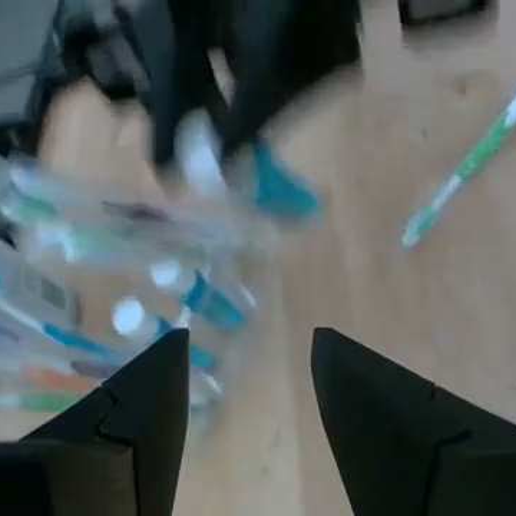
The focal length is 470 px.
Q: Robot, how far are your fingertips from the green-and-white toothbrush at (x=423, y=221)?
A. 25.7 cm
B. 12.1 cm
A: A
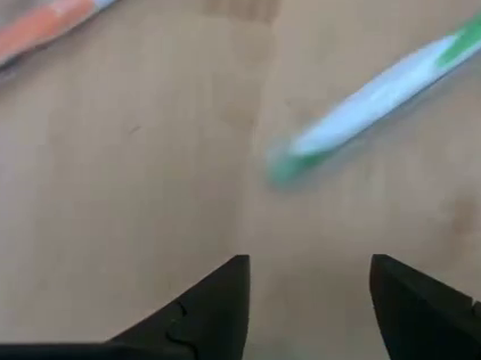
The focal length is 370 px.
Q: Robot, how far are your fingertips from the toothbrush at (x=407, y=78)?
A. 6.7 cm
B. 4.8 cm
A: A
